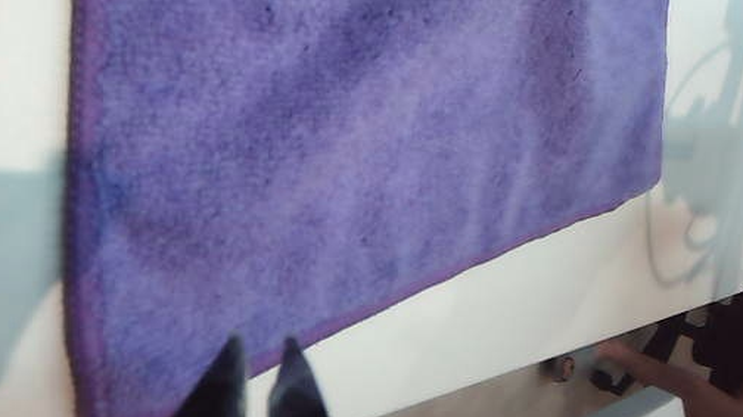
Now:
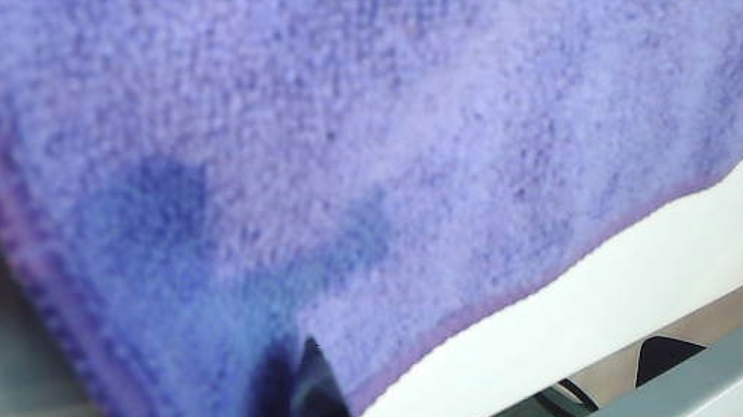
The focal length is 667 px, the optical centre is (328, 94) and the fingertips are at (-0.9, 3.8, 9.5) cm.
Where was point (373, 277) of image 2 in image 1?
[274, 281]
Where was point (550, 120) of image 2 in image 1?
[380, 193]
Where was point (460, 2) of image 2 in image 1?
[336, 114]
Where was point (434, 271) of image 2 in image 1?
[312, 286]
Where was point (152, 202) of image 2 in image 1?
[170, 209]
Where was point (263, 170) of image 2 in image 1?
[230, 197]
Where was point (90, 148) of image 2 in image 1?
[140, 167]
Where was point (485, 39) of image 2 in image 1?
[349, 137]
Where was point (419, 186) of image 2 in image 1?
[307, 224]
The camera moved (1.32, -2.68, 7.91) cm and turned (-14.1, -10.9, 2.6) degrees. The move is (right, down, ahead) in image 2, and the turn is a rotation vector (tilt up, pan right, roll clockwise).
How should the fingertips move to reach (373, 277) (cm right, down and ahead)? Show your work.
In image 1: (274, 281)
Lens distortion: small
With the camera's turn undone = (274, 281) rotated by (14.1, 10.9, -2.6) degrees = (406, 111)
Shift in y = 111 - 277 = -166 px
Pixels from centre = 111 - 94 = 17 px
Depth = (focal length * move down - pixels from centre * move ahead) / shift = (667 * (-2.68) - 17 * 7.91) / (-166) = (-1787.56 - 134.47) / (-166) = -1922.03 / (-166) = 11.6 cm
Right of the camera = (x - centre x) * depth / focal length = (373 - 328) * 11.6 / 667 = 0.8 cm
Down from the camera = (y - centre y) * depth / focal length = (277 - 94) * 11.6 / 667 = 3.2 cm
Offset = (right, down, depth) - fingertips = (0.8, 3.2, 11.6) - (-0.9, 3.8, 9.5) = (1.7, -0.6, 2.1) cm
Is that point where the fingertips would close? no
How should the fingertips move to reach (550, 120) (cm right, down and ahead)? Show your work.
In image 1: (380, 193)
Lens distortion: small
With the camera's turn undone = (380, 193) rotated by (14.1, 10.9, -2.6) degrees = (512, 23)
Shift in y = 23 - 120 = -97 px
Pixels from centre = 23 - 94 = -71 px
Depth = (focal length * move down - pixels from centre * move ahead) / shift = (667 * (-2.68) - (-71) * 7.91) / (-97) = (-1787.56 - (-561.61)) / (-97) = -1225.95 / (-97) = 12.6 cm
Right of the camera = (x - centre x) * depth / focal length = (550 - 328) * 12.6 / 667 = 4.2 cm
Down from the camera = (y - centre y) * depth / focal length = (120 - 94) * 12.6 / 667 = 0.5 cm
Offset = (right, down, depth) - fingertips = (4.2, 0.5, 12.6) - (-0.9, 3.8, 9.5) = (5.1, -3.3, 3.1) cm
Is that point where the fingertips would close? no
